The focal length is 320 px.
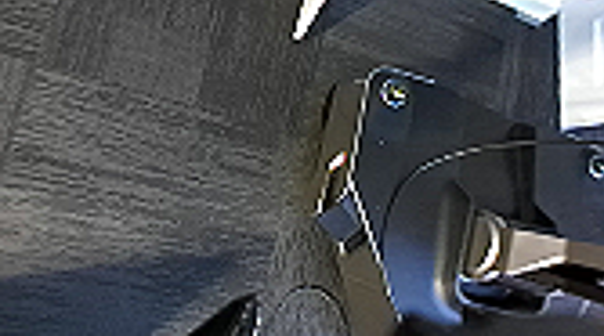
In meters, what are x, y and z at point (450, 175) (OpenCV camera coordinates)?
(0.288, 0.014, 0.631)

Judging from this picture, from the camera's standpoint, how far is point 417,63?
969mm

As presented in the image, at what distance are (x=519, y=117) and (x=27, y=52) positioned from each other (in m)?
1.354

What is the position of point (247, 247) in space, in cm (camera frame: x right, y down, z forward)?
(-13.6, 19.9, 80.6)

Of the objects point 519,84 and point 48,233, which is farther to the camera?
point 519,84

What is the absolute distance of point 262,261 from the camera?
81.3cm

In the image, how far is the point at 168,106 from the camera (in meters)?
0.774

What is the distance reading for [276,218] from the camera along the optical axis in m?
0.829

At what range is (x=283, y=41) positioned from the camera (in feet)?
2.823

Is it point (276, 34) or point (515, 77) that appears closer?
point (276, 34)

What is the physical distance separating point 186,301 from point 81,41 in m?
0.645

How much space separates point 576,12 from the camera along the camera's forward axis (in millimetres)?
1012

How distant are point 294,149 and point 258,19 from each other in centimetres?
34.9

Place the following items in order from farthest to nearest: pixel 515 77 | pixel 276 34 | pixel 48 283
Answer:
1. pixel 515 77
2. pixel 276 34
3. pixel 48 283

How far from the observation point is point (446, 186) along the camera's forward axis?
623 millimetres

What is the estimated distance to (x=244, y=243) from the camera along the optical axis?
2.635ft

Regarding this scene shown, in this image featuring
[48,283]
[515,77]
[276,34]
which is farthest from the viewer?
[515,77]

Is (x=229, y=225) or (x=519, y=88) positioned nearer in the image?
(x=229, y=225)

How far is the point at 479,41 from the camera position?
1.034 meters

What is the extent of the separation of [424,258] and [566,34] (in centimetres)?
97.6

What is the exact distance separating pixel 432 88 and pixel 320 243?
46.5 centimetres

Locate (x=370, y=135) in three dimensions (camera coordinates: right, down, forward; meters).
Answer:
(0.126, -0.060, 0.598)

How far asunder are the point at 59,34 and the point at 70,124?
203mm
